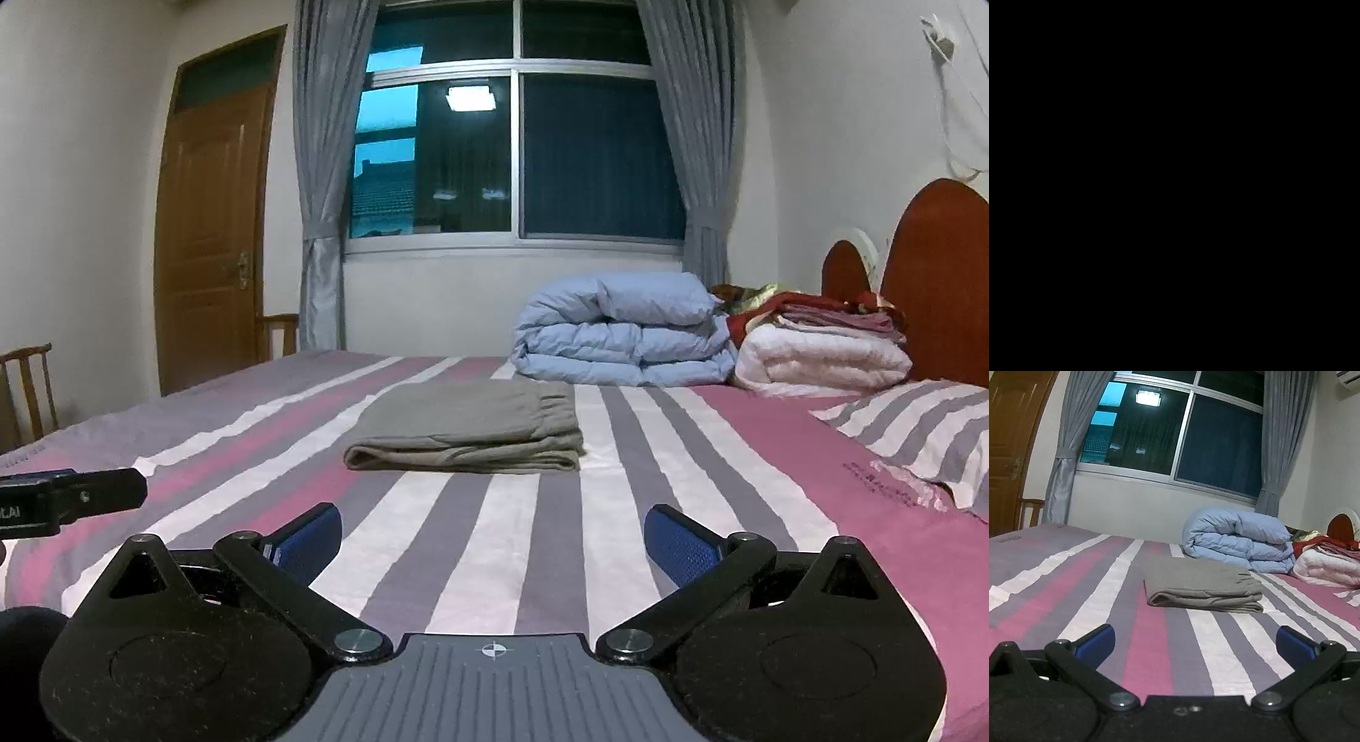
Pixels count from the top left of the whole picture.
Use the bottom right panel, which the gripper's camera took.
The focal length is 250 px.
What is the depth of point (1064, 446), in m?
1.510
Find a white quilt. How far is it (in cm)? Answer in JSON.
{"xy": [1332, 570], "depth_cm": 114.2}
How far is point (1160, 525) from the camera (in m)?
1.916
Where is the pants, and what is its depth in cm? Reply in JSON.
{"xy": [1202, 587], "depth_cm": 54.1}
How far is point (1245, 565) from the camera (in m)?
1.111
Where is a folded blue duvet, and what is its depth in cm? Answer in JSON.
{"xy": [1239, 545], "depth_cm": 111.8}
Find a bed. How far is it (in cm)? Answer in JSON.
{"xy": [1035, 582], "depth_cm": 45.5}
